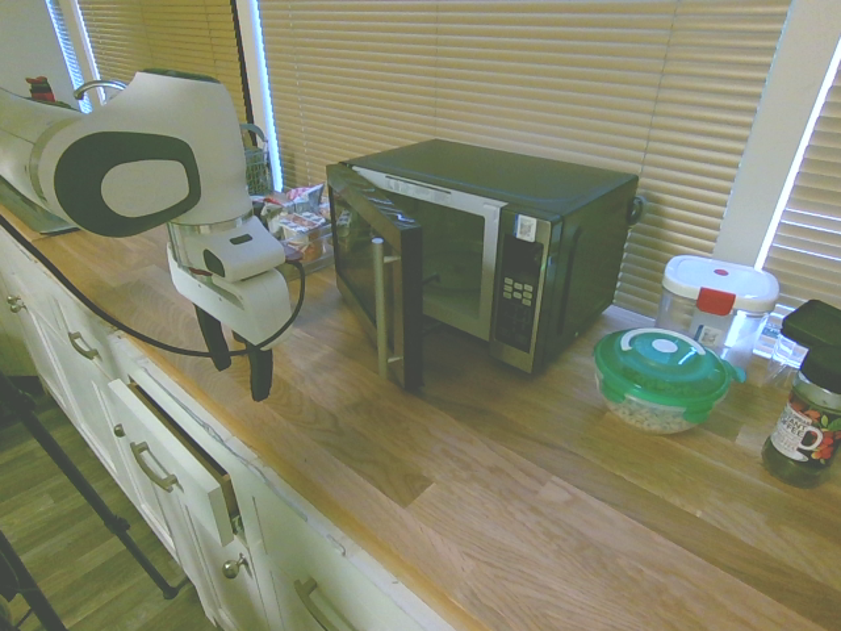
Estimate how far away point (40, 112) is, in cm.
44.4
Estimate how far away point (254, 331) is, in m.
0.516
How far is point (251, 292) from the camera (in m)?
0.491
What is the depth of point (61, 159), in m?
0.386
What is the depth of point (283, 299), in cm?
51.4
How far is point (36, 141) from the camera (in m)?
0.414
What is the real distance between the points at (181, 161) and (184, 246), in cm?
9.7
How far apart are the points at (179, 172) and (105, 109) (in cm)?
7.1
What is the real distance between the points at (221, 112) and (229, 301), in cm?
18.3
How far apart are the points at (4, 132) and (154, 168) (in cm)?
14.1
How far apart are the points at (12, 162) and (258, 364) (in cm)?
28.2
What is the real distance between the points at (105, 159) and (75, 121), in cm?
5.0
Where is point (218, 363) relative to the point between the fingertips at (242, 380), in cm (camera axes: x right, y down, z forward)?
-3.4, -2.0, 1.3
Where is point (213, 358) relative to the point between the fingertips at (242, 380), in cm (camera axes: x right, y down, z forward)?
-3.9, -2.7, 0.8
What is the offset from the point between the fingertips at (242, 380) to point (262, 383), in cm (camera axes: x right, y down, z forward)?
3.7, -0.2, -4.3
